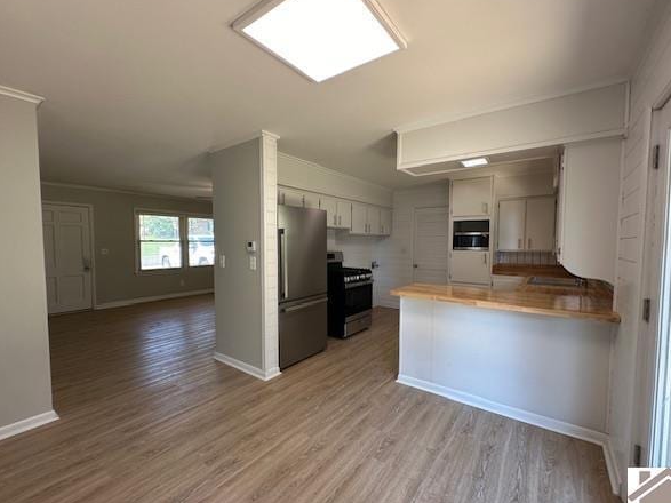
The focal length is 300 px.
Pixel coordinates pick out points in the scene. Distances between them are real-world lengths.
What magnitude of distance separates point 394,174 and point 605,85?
2.83 m

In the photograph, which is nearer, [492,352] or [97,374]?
[492,352]

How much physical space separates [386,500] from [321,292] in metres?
2.34

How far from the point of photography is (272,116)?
260 cm

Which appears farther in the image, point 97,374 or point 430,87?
point 97,374

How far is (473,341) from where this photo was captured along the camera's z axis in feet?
8.24

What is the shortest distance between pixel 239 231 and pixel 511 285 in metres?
3.76

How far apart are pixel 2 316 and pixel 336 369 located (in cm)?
271

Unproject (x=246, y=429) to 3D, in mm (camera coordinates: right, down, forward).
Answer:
(-664, 1337, 2256)

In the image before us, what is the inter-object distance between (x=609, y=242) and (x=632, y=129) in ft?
2.31

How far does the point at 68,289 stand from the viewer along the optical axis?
5945 mm

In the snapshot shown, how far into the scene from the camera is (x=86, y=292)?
20.3 ft

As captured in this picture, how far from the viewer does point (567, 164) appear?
2.09 metres

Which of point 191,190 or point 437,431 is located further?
point 191,190

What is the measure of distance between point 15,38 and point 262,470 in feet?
9.02

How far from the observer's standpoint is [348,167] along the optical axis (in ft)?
14.1

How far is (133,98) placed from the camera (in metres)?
2.33

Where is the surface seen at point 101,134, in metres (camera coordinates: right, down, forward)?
(-2.31, -1.15, 3.09)

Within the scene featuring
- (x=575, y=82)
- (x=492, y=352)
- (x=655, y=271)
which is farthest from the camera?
(x=492, y=352)

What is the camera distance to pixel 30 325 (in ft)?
7.56

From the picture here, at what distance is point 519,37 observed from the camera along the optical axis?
156 cm

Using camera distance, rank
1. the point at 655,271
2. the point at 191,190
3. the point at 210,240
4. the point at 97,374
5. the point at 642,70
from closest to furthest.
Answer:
the point at 655,271
the point at 642,70
the point at 97,374
the point at 191,190
the point at 210,240

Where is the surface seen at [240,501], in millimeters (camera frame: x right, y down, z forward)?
(-510, 1354, 1619)
